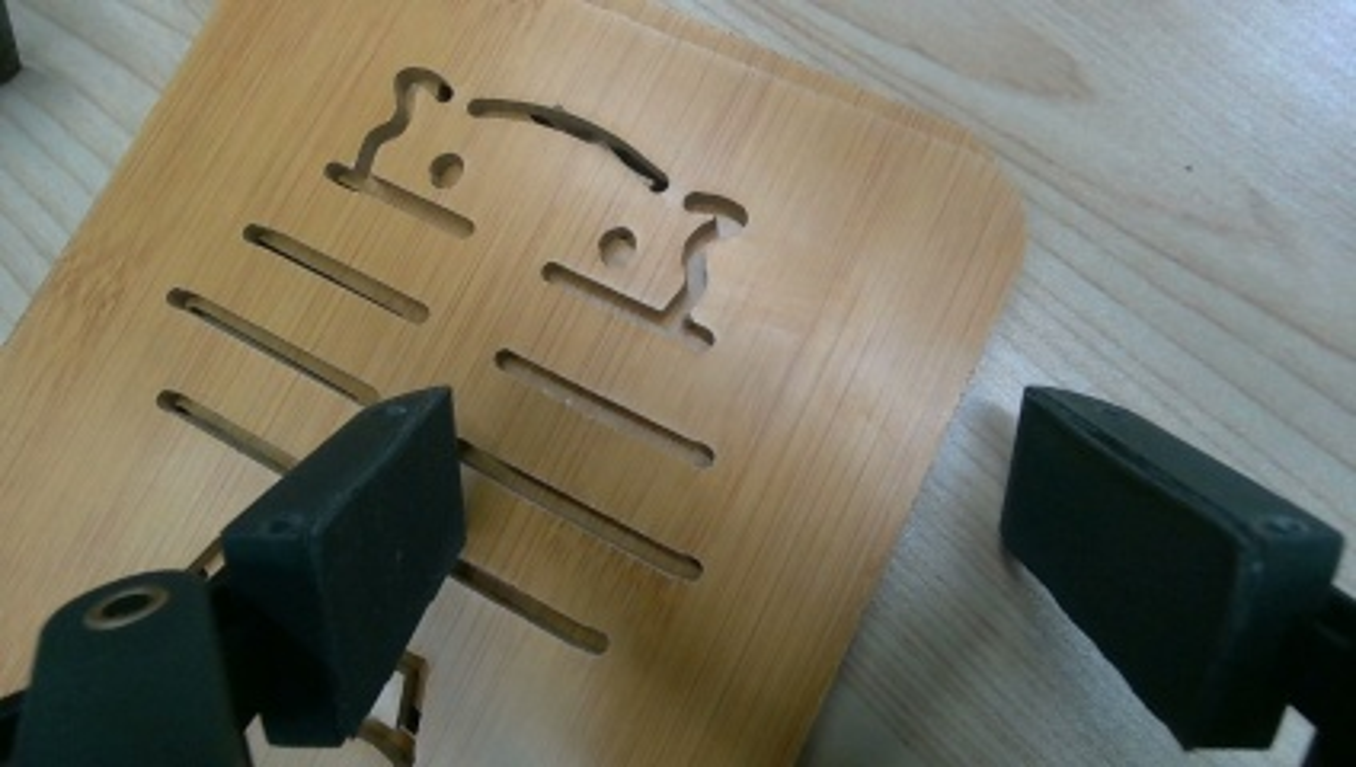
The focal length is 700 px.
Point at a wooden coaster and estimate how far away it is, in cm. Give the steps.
Pixel: (538, 202)
Edge pixels: (41, 297), (933, 451)
Size in pixels = sqrt((933 - 41)**2 + (451 - 297)**2) = 905 px
True size ~ 14.4 cm
Distance from the camera = focal length * true size / size in pixels = 700 * 14.4 / 905 = 11.1 cm
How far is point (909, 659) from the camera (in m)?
0.10
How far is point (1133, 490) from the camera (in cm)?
6.7
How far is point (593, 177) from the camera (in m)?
0.11
